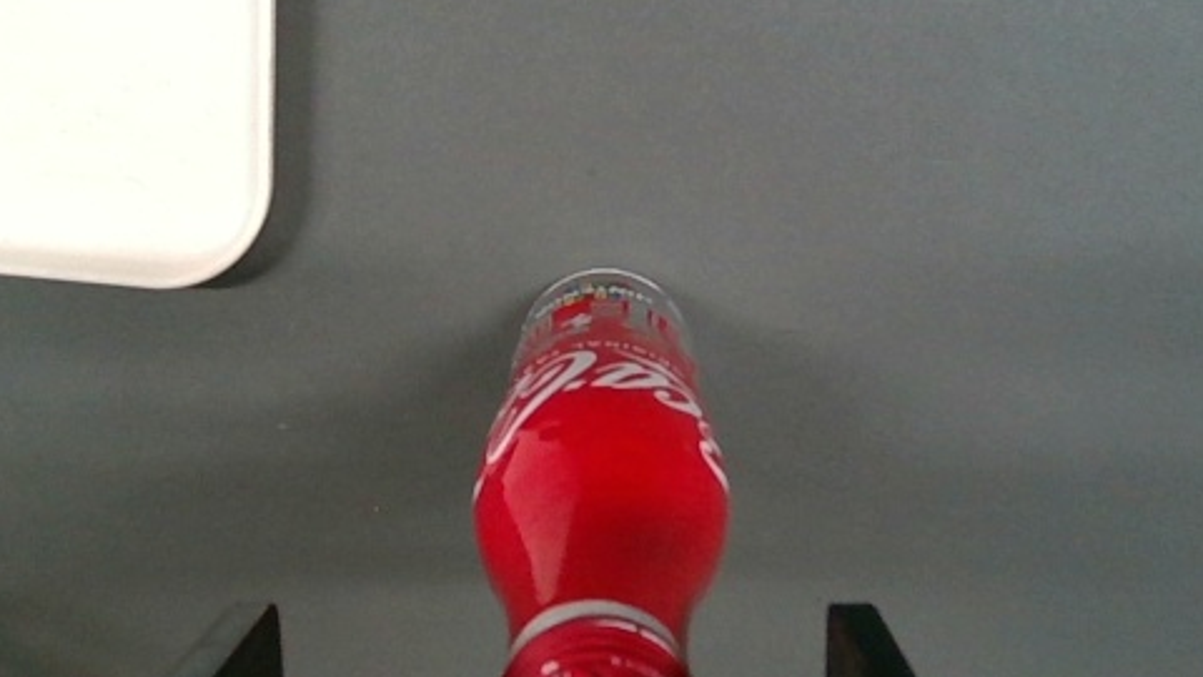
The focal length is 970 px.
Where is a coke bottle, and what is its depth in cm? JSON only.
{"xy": [600, 492], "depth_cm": 16.6}
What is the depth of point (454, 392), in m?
0.300
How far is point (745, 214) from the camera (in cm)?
28.8
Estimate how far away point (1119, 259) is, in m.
0.293
